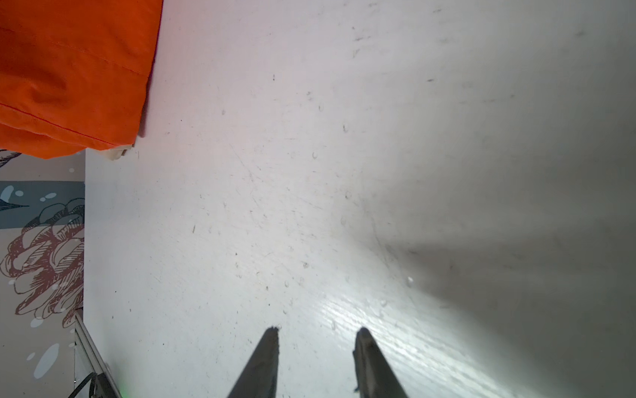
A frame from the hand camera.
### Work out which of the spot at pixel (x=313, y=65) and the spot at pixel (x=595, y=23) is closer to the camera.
I'd say the spot at pixel (x=595, y=23).

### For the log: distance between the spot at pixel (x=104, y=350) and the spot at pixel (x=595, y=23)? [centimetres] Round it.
roughly 64 cm

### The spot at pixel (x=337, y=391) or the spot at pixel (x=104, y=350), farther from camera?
The spot at pixel (x=104, y=350), it's more distant.

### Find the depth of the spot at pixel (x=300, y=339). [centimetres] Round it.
The camera is 16 cm from the spot at pixel (x=300, y=339).

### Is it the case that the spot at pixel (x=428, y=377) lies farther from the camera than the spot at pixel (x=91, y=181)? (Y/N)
N

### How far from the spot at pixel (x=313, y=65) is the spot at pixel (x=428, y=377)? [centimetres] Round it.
Approximately 16 cm.

